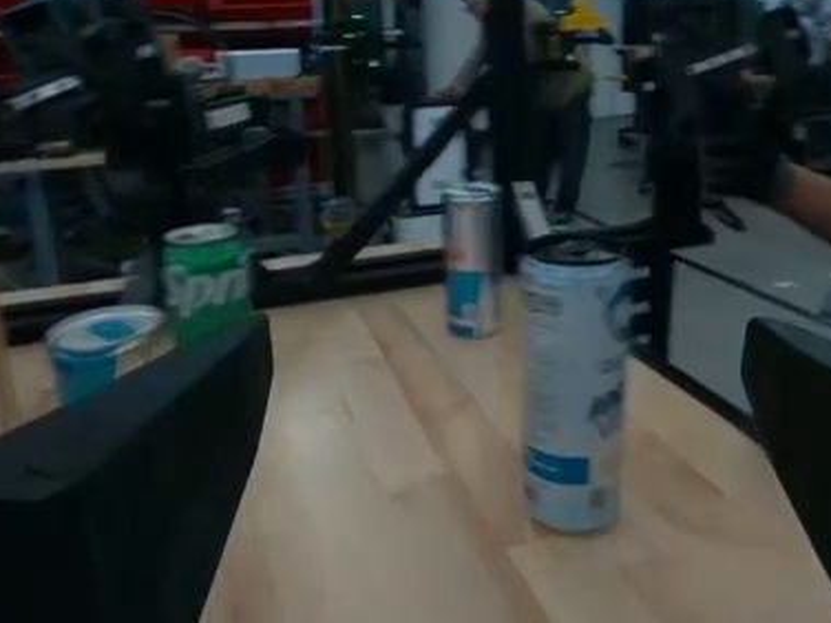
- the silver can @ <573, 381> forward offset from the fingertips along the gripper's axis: 8.8 in.
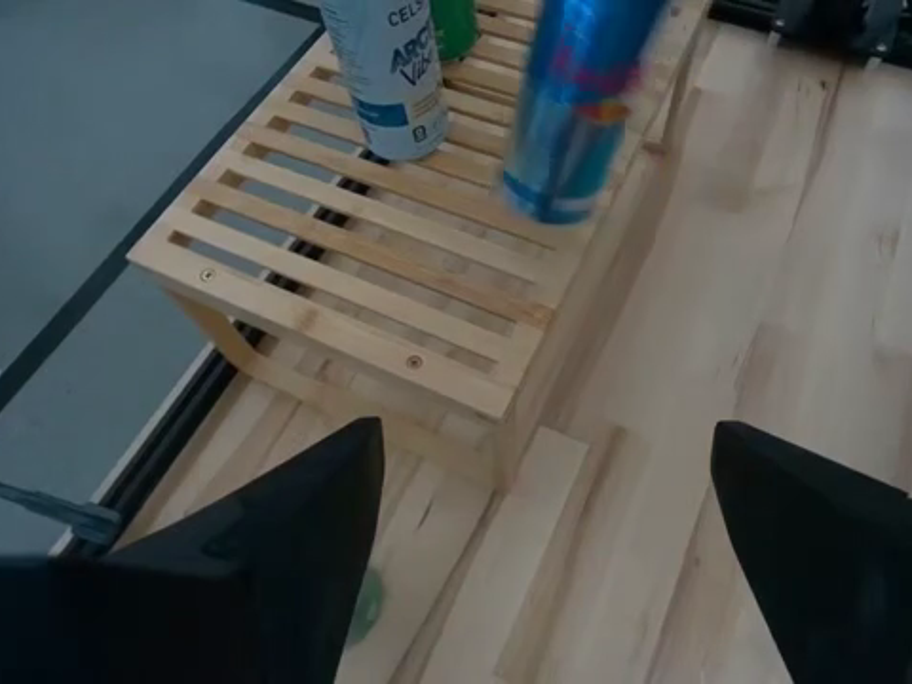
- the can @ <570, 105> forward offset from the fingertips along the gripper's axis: 6.8 in.
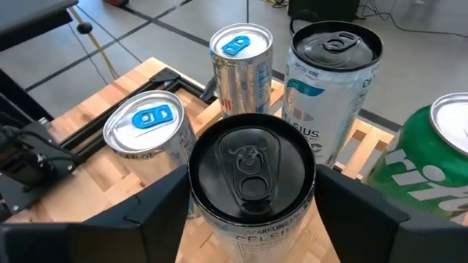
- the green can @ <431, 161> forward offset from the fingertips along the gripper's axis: 1.3 in.
